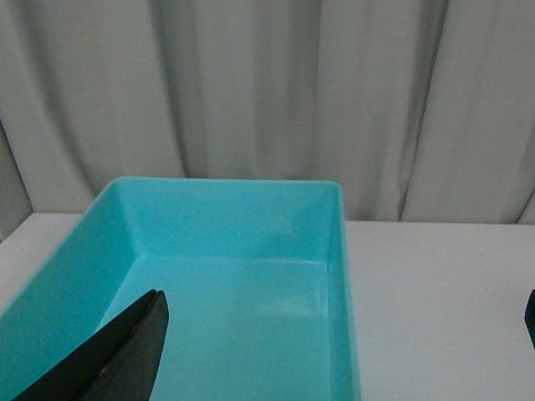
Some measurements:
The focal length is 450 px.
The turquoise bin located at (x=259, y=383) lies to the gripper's left.
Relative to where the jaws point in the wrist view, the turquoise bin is 24.6 cm down.
